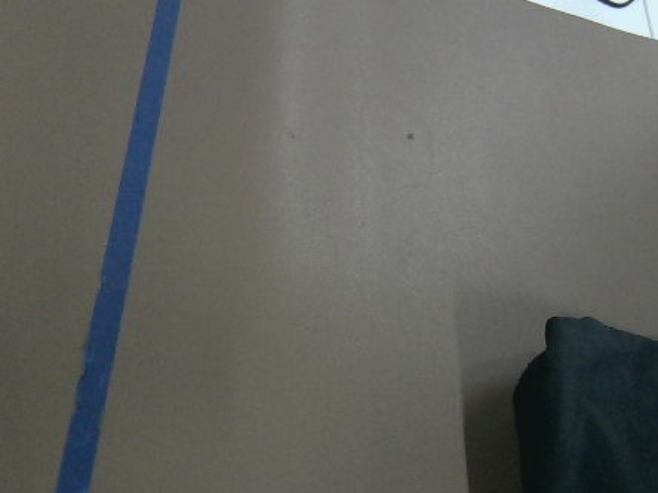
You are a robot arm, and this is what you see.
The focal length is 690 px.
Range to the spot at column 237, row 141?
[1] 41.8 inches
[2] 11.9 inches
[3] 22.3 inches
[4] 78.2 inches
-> [2]
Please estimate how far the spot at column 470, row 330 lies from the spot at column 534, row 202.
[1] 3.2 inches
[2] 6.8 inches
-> [1]
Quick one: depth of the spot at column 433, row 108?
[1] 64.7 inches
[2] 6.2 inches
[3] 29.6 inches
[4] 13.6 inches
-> [4]
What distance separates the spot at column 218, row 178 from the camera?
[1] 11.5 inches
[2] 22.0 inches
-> [1]
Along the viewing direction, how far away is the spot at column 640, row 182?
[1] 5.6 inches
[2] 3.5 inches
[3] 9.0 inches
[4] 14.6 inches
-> [4]
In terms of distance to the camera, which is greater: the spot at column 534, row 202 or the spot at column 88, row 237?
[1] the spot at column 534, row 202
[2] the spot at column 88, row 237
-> [1]
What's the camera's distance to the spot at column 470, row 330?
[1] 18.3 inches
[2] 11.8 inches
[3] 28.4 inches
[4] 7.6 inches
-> [2]
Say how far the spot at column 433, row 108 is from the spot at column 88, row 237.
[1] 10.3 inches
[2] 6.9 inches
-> [2]
